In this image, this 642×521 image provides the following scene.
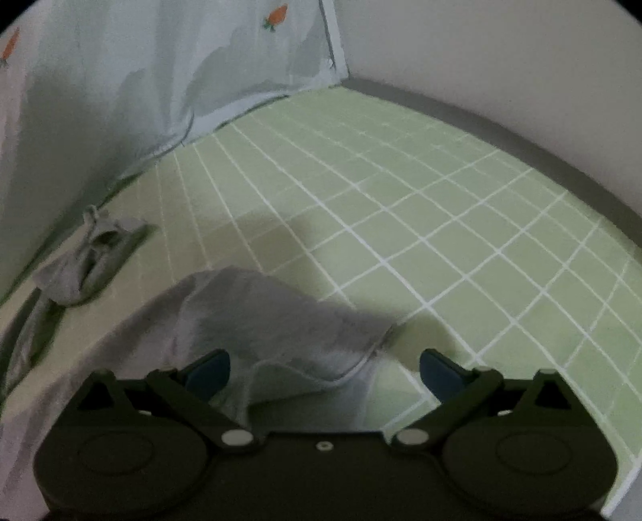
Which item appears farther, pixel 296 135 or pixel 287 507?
pixel 296 135

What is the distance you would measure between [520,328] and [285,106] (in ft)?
1.60

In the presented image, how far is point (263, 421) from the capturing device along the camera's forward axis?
0.527ft

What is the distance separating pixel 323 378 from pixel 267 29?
554 mm

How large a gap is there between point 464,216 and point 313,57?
465mm

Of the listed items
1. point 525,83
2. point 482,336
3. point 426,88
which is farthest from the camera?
point 426,88

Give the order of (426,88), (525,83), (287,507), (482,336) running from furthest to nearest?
(426,88) → (525,83) → (482,336) → (287,507)

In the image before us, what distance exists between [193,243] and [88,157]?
12.29 inches

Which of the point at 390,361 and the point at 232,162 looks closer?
the point at 390,361

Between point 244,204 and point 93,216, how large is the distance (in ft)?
1.04

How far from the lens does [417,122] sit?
34.9 centimetres

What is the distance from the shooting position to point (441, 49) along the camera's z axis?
0.29 meters

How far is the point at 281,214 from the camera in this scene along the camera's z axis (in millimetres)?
280

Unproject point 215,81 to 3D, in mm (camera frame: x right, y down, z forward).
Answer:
(-192, -346, 404)

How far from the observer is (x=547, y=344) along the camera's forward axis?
16.1cm

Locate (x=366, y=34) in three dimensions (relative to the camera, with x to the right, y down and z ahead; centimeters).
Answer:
(7.1, -43.2, 38.3)

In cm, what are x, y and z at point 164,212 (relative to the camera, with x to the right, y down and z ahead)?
(-20.7, -8.7, 33.3)

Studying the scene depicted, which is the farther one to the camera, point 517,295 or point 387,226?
point 387,226

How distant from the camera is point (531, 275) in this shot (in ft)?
0.64

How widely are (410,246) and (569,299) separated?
0.469 ft

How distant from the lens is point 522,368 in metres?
0.16

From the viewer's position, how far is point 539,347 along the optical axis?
6.38 inches

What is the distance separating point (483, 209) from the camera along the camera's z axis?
0.24 m
